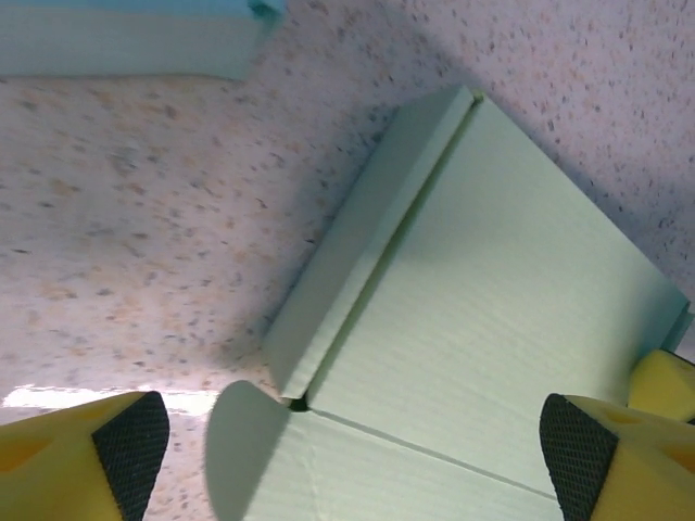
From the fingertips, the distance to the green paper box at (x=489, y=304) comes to 6.5cm.
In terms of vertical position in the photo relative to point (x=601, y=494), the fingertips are further up.
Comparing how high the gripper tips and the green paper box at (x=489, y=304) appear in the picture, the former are lower.
